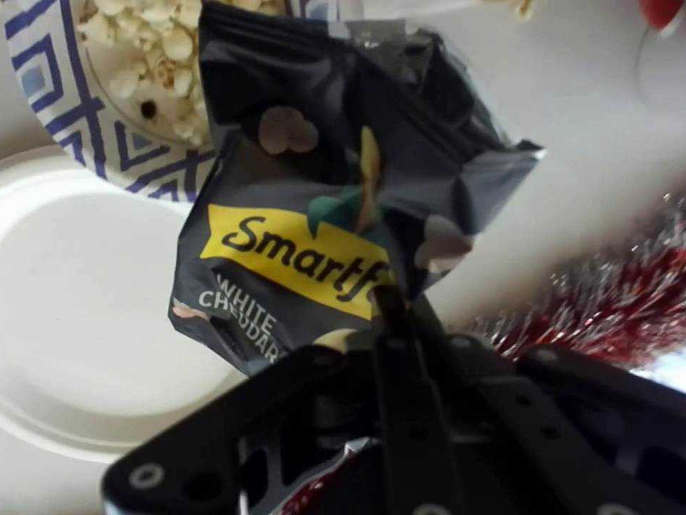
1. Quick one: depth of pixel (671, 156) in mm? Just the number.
324
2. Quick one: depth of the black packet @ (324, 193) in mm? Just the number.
148
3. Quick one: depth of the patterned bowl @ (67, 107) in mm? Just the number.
249
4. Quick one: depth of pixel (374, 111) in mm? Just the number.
135
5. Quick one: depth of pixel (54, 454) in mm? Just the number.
379
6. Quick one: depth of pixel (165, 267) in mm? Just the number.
319
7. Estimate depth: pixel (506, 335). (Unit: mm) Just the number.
350
